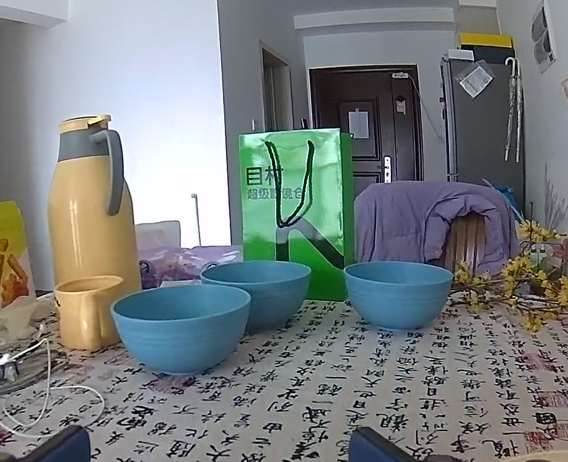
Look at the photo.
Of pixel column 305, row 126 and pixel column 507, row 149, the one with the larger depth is pixel column 305, row 126.
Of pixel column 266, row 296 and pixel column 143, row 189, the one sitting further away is pixel column 143, row 189.
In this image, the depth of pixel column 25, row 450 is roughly 0.30 m.
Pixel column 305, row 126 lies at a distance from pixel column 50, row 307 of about 4.53 m.
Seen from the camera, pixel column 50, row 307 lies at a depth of 0.69 m.
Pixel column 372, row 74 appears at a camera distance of 4.94 m.
